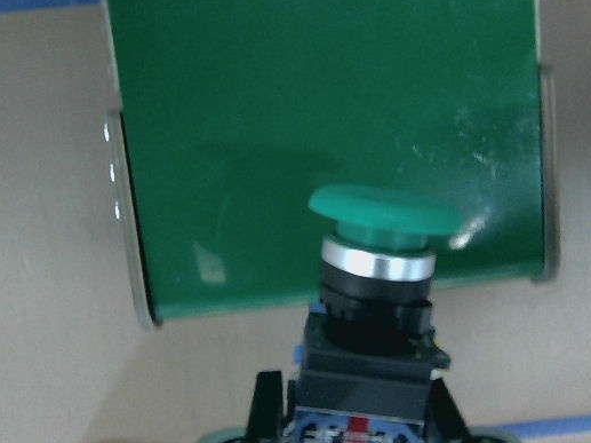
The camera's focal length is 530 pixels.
Q: Can you tell if the surface at (460, 348) is closer to the camera than the surface at (336, 139)?
[A] Yes
[B] No
A: [B] No
Q: which is nearer, the surface at (469, 381) or the surface at (231, 242)
[A] the surface at (231, 242)
[B] the surface at (469, 381)
A: [A] the surface at (231, 242)
Q: Check: the surface at (220, 101) nearer than 0.1 m to camera?
[A] Yes
[B] No
A: [B] No
